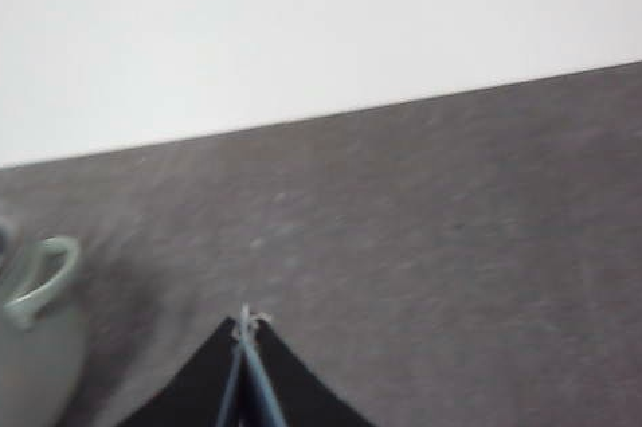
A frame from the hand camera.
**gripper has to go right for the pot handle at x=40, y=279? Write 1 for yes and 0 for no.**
0

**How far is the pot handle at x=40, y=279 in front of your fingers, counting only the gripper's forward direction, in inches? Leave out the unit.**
9.9

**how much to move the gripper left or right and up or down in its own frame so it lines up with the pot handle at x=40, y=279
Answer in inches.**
left by 5.5 and down by 4.7

